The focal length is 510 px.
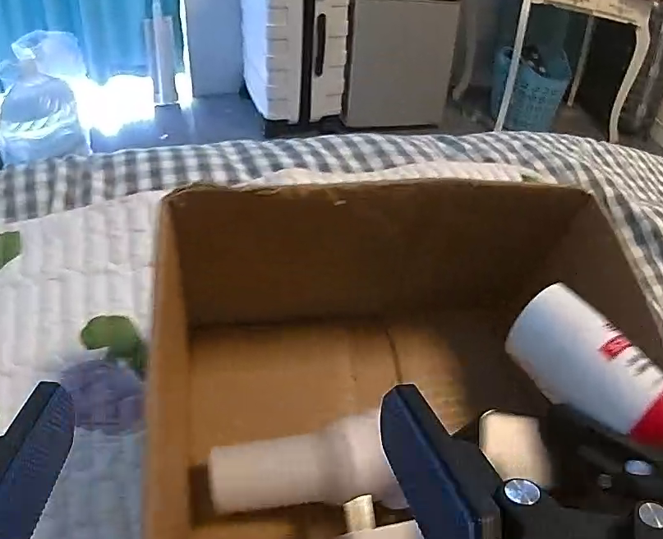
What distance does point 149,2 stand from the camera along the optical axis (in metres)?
1.640

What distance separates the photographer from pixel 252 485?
202 millimetres

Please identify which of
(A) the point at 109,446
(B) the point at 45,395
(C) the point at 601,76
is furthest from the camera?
(C) the point at 601,76

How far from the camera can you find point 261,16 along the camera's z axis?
1431mm

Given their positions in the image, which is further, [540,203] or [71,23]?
[71,23]

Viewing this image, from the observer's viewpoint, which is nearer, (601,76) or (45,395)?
(45,395)

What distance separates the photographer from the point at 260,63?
61.19 inches

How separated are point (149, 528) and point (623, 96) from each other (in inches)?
93.92

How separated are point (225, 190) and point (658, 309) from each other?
352mm

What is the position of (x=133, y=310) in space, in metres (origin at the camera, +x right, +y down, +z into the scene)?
(-0.113, 0.024, 0.274)

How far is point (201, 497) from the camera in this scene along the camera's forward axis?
22.0 centimetres

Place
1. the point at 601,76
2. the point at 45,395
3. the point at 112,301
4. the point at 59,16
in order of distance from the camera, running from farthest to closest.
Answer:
the point at 601,76 > the point at 59,16 > the point at 112,301 > the point at 45,395

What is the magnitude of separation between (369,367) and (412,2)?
1.537 m

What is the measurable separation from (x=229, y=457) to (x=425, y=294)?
5.72 inches

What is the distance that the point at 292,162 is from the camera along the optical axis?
38.1 cm

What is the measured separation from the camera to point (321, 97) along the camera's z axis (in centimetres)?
162.9

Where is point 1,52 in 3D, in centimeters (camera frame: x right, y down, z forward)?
(-124.9, -86.2, 153.1)

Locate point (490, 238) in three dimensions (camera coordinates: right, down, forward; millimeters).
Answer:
(85, -16, 260)

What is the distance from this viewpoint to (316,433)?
221 millimetres

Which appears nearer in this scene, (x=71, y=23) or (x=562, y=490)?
(x=562, y=490)

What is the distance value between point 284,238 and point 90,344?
0.127m

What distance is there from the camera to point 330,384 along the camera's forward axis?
0.879 feet

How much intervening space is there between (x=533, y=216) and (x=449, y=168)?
0.152 m
